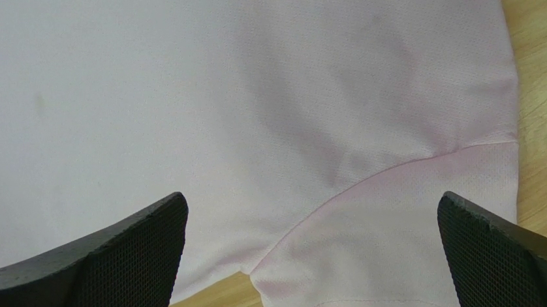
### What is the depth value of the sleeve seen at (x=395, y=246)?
24.3 cm.

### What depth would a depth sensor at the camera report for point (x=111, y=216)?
32.6 cm.

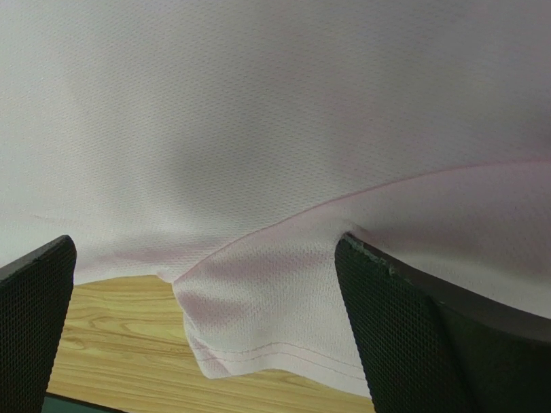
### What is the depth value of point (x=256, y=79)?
13.7 cm.

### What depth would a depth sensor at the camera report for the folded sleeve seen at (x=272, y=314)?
18.5 cm.

